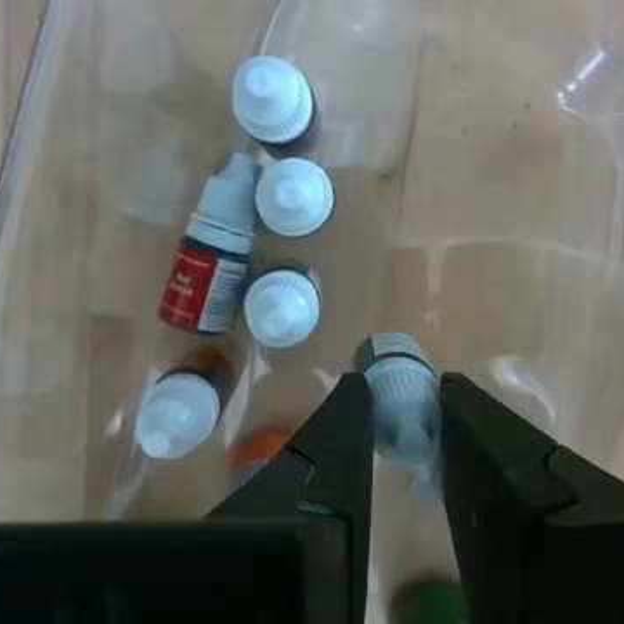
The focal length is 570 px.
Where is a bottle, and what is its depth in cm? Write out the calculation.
Position in the image: (200, 300)
Edge pixels: (190, 330), (247, 157)
Size in pixels = √((247 - 190)² + (330 - 157)²) = 182 px
Real size ≈ 4.2 cm
Distance = focal length × real size / size in pixels = 570 × 4.2 / 182 = 13.2 cm
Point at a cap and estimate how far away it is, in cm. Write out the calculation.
Position in the image: (297, 188)
Edge pixels: (277, 163), (311, 231)
Size in pixels = √((311 - 277)² + (231 - 163)²) = 76 px
Real size ≈ 1.5 cm
Distance = focal length × real size / size in pixels = 570 × 1.5 / 76 = 11.2 cm
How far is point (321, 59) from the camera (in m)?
0.144
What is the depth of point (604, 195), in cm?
15.4
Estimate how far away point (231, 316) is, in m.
0.137
